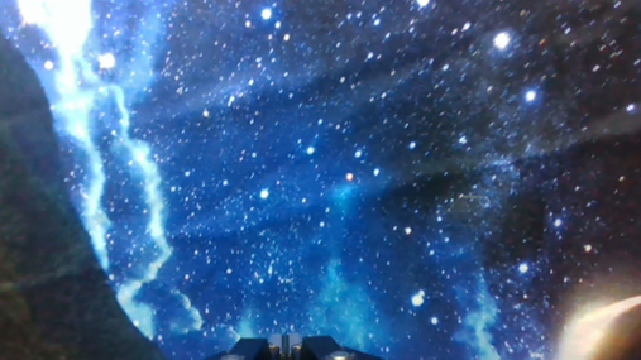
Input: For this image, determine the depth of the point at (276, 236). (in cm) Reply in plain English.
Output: The camera is 34.7 centimetres from the point at (276, 236).
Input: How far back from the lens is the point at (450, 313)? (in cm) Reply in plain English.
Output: Maybe 37.0 centimetres.
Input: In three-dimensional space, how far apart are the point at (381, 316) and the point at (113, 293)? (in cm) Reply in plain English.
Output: approx 16.7 centimetres
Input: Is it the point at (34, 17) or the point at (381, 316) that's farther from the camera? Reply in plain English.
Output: That would be the point at (381, 316).
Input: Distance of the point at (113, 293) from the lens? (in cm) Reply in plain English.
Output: It's roughly 34.2 centimetres from the lens.
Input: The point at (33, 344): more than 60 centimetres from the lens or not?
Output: No
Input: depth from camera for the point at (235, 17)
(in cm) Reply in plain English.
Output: I'd estimate 32.1 centimetres.
